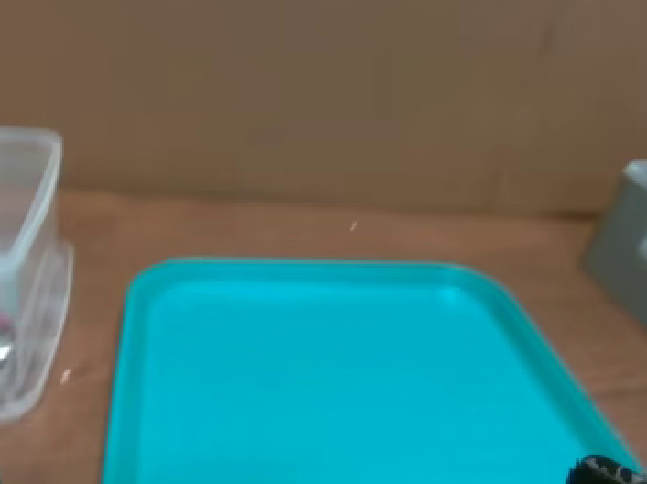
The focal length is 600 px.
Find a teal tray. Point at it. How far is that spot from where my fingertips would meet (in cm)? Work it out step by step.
Where the fingertips would meet: pixel (281, 481), depth ≈ 9.5 cm
Teal tray: pixel (354, 422), depth ≈ 37.2 cm
Forward = object depth - fingertip depth = 37.2 - 9.5 = 27.7 cm
Right of the fingertips ≈ 4.3 cm
Down from the fingertips ≈ 6.1 cm
Total distance = sqrt(forward^2 + right^2 + down^2) = sqrt(27.7^2 + 4.3^2 + 6.1^2) = 28.7 cm
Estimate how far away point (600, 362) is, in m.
0.459
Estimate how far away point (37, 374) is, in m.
0.366
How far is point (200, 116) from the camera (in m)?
0.557
